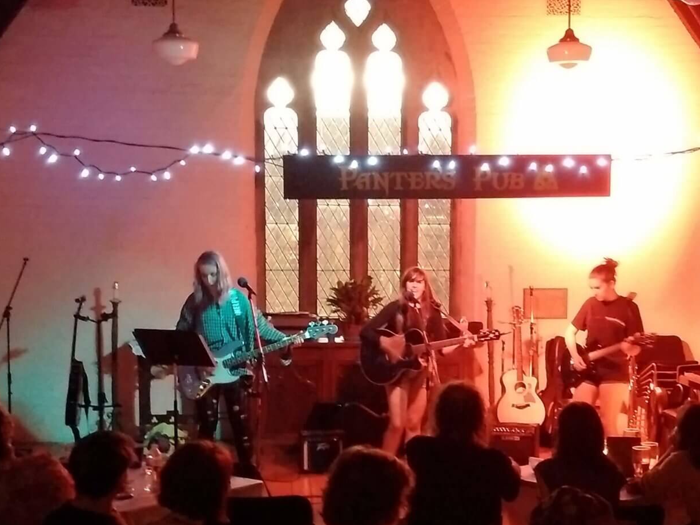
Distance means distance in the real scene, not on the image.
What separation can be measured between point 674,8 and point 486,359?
3492 millimetres

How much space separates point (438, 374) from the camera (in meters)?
9.78

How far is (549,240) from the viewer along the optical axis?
1073 centimetres

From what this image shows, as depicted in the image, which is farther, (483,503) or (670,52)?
(670,52)

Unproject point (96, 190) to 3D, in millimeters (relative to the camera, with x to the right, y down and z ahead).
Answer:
(-2148, -604, 10419)

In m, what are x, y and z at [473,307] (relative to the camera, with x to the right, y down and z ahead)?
(1.10, 0.41, 10.76)

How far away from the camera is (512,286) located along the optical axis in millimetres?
10740

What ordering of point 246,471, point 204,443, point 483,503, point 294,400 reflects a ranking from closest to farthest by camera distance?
point 204,443
point 483,503
point 246,471
point 294,400

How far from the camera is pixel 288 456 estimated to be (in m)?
9.44

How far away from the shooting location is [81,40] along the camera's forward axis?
33.9 ft

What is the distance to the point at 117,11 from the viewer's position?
1035 centimetres

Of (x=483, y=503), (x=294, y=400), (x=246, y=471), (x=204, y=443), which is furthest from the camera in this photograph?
(x=294, y=400)

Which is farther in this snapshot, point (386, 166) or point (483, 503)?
point (386, 166)

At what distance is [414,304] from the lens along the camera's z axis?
359 inches

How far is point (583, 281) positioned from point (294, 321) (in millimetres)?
2594

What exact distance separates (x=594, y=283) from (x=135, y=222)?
12.9ft

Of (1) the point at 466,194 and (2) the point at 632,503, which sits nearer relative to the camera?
(2) the point at 632,503

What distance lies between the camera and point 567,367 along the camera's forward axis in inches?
368

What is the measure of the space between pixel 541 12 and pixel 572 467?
22.7ft

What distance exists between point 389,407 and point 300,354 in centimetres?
109

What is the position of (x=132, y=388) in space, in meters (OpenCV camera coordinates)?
(-1.86, 1.08, 10.33)

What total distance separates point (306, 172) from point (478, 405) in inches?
191

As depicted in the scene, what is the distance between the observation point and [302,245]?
10954 mm
